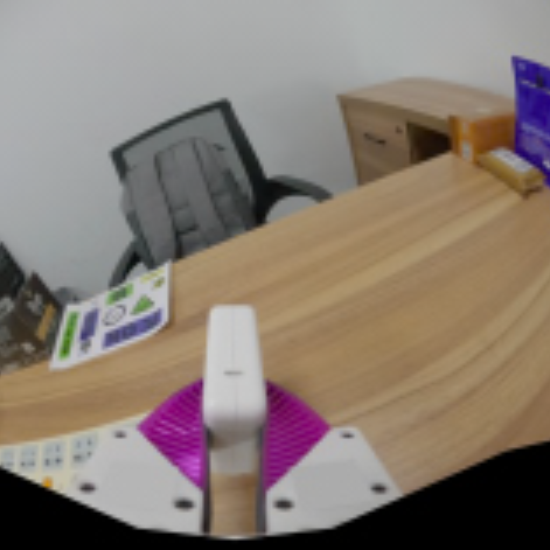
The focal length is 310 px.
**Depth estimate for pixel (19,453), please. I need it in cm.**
17.5cm

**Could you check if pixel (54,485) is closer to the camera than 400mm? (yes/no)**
yes

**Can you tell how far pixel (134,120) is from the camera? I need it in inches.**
45.8in

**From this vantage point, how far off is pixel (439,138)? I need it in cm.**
75.9cm

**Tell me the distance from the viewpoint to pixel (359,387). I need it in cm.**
21.4cm

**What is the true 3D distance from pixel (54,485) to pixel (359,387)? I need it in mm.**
262mm

